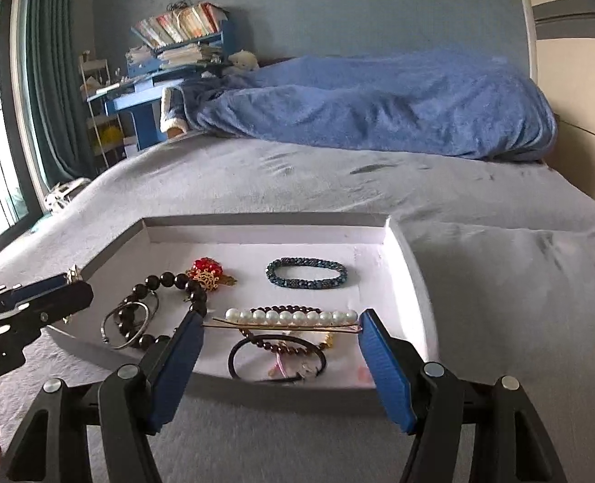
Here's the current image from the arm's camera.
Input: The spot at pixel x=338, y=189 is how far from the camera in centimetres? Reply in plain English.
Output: The spot at pixel x=338, y=189 sits about 44.0 centimetres away.
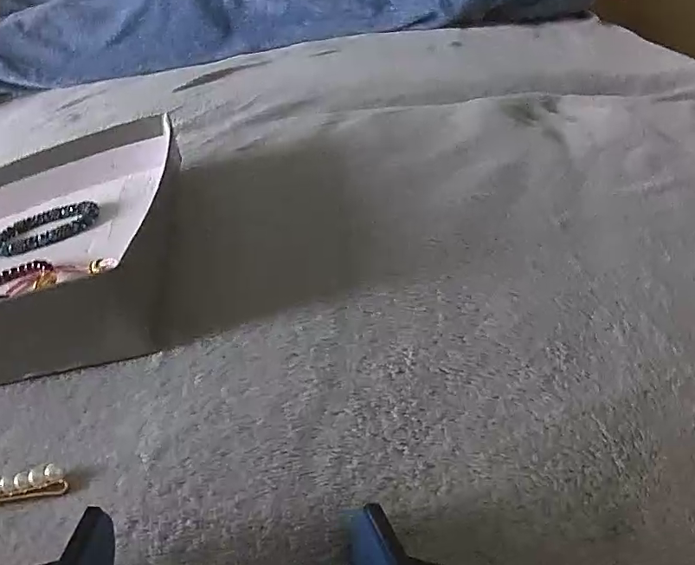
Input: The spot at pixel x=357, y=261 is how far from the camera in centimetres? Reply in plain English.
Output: The spot at pixel x=357, y=261 sits about 20.9 centimetres away.
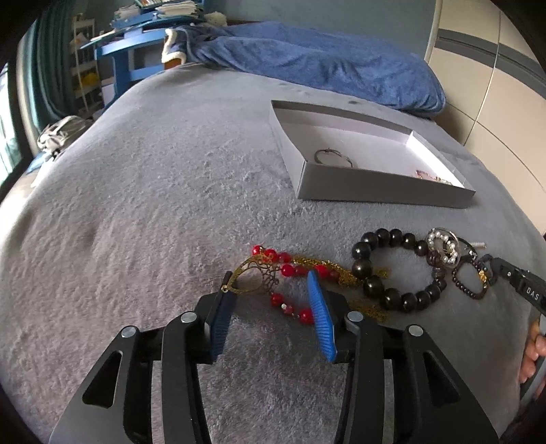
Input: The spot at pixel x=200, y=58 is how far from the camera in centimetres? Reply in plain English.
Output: The spot at pixel x=200, y=58 sits about 63.6 centimetres away.
